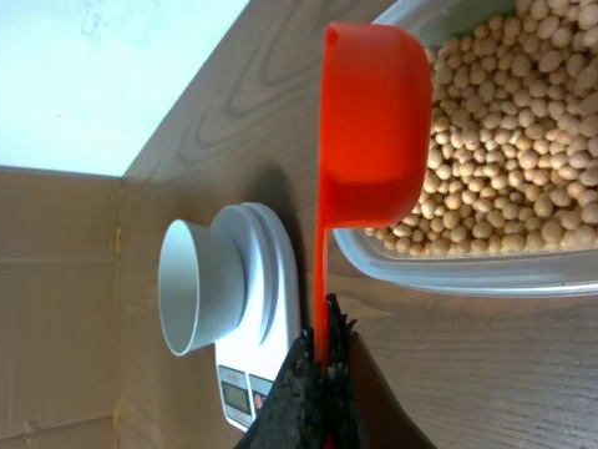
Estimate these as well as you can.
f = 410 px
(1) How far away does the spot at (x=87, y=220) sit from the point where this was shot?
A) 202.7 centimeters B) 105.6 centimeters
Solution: B
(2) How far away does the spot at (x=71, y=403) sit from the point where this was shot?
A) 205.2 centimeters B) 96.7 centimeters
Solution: B
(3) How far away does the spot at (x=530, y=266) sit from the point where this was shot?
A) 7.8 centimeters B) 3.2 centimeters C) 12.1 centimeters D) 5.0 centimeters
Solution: C
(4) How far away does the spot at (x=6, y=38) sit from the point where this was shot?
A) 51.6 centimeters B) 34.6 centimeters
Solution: A
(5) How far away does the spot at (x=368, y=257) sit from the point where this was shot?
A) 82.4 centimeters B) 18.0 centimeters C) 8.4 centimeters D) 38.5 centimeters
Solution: B
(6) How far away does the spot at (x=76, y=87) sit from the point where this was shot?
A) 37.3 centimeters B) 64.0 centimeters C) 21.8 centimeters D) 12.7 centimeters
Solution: B
